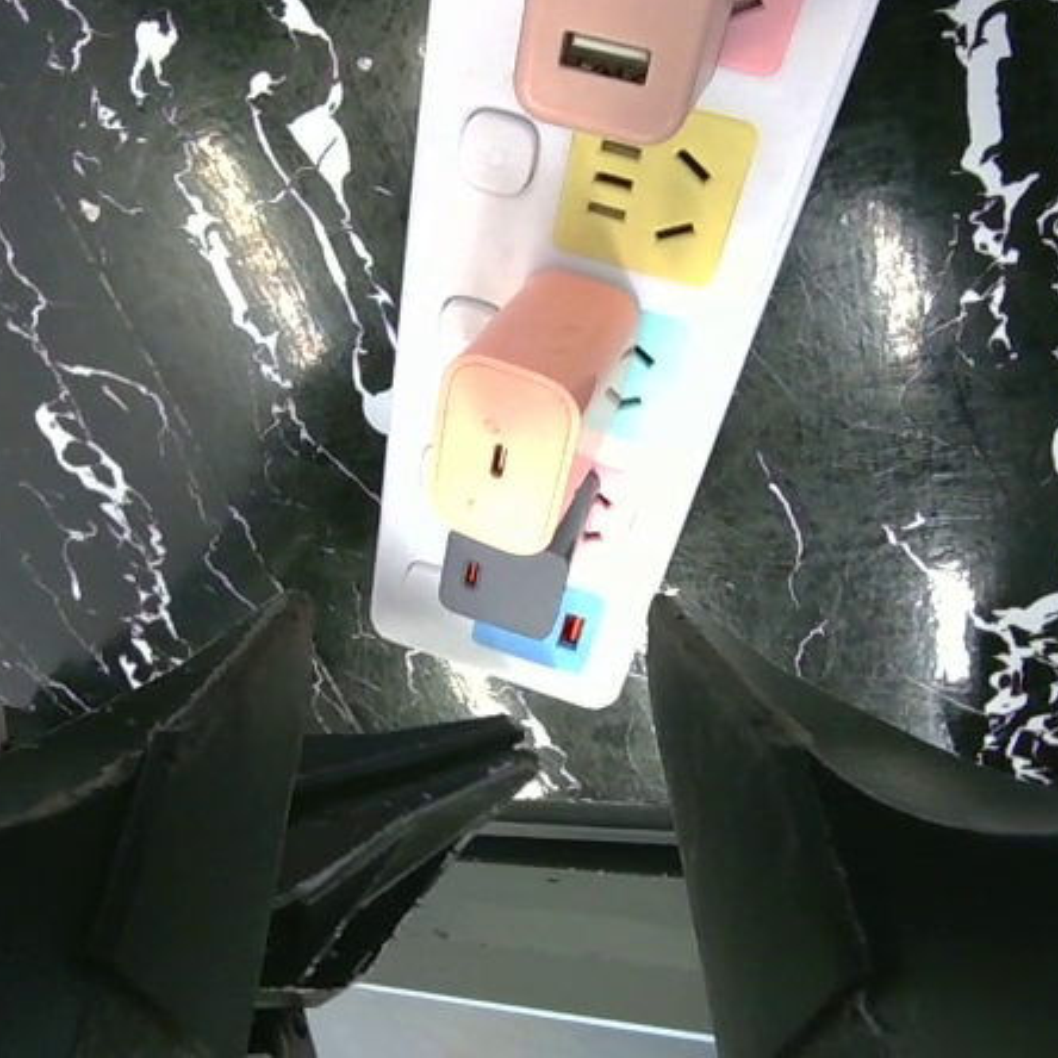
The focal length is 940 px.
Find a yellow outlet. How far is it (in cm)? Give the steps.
Pixel: (668, 201)
Edges: (569, 167), (735, 209)
Apparent size = sqrt((735 - 569)^2 + (209 - 167)^2) = 171 px
True size ≈ 3.3 cm
Depth = focal length * true size / apparent size = 940 * 3.3 / 171 = 18.1 cm
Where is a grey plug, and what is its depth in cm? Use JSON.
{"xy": [513, 582], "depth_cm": 20.9}
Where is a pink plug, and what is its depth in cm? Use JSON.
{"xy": [632, 10], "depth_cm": 12.3}
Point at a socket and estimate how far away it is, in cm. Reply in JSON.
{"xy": [458, 296], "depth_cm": 20.9}
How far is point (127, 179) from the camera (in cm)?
25.4
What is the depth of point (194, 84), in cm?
23.1
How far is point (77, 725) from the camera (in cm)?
9.3
